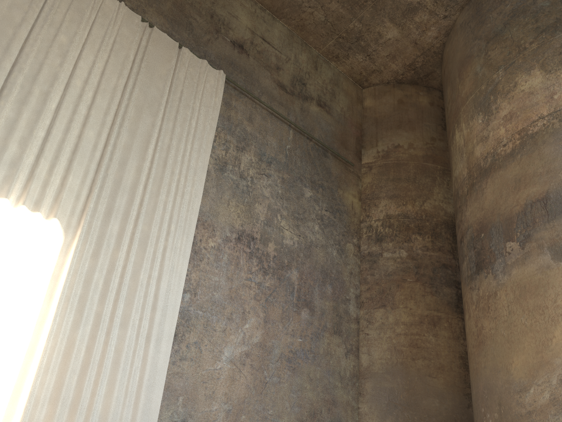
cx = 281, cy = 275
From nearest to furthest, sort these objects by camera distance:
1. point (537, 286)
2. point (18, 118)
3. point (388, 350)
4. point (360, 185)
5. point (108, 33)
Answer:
1. point (18, 118)
2. point (537, 286)
3. point (108, 33)
4. point (388, 350)
5. point (360, 185)

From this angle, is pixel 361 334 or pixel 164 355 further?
pixel 361 334

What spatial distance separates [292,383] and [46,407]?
3873 millimetres

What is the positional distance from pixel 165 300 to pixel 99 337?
1093 millimetres

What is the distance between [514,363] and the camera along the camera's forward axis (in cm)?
683

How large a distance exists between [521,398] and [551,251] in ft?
6.88

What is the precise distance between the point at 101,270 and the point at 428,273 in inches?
254

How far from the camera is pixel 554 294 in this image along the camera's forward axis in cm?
657

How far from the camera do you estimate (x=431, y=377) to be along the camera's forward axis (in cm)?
889

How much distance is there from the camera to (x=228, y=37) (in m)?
9.77

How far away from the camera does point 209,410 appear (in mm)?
6906

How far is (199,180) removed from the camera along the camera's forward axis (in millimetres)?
7923

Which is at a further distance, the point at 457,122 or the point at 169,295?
the point at 457,122

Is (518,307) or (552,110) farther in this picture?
(552,110)

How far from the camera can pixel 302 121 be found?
34.5ft

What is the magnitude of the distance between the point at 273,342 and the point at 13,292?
397cm

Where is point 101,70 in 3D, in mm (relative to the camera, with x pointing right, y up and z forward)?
(-2731, 3132, 7352)

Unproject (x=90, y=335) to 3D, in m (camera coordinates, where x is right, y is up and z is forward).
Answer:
(-2.36, -0.73, 5.99)

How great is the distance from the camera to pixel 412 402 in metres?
8.68

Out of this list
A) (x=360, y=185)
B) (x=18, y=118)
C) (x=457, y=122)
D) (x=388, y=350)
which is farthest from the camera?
(x=360, y=185)

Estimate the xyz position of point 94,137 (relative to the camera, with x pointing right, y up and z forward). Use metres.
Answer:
(-2.67, 1.98, 6.90)

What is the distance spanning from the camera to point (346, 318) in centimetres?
944

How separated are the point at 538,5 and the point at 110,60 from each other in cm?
753
